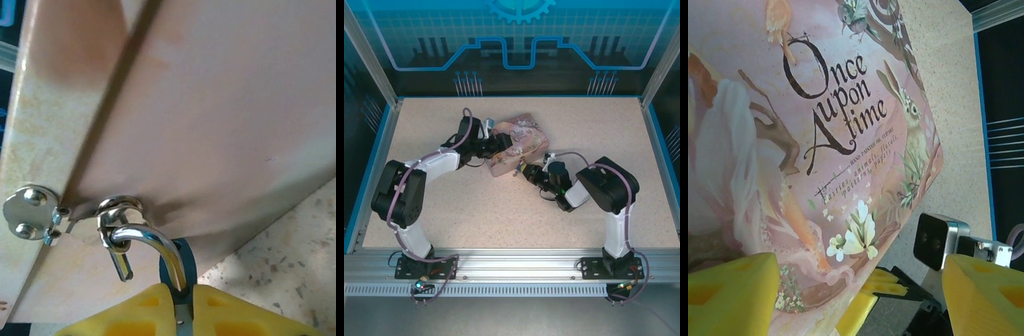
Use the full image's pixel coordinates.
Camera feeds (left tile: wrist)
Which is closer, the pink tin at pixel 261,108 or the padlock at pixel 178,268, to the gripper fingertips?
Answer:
the padlock
